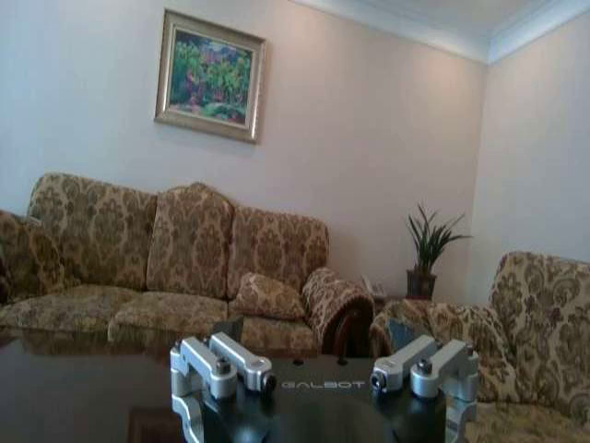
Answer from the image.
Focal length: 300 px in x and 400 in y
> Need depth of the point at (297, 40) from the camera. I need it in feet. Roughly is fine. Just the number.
8
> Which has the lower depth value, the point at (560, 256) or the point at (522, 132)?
point at (560, 256)
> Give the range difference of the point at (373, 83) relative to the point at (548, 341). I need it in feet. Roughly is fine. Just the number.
4
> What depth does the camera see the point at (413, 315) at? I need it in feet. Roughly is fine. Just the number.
5
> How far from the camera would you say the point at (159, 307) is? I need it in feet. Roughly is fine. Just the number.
5
